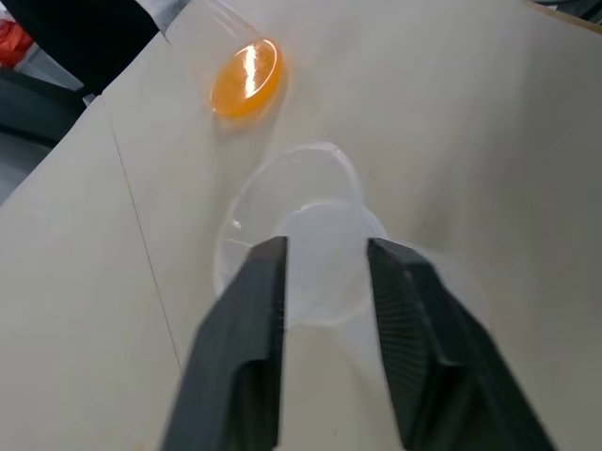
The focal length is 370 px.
Q1. depth check: the point at (x=198, y=354) beyond the point at (x=134, y=183)?
A1. No.

Q2. depth check: the point at (x=210, y=141) beyond the point at (x=405, y=418)?
A2. Yes.

Q3. Tell me how far into the scene the point at (x=502, y=369) sits, measured from the camera. (in metres)
A3. 0.061 meters.

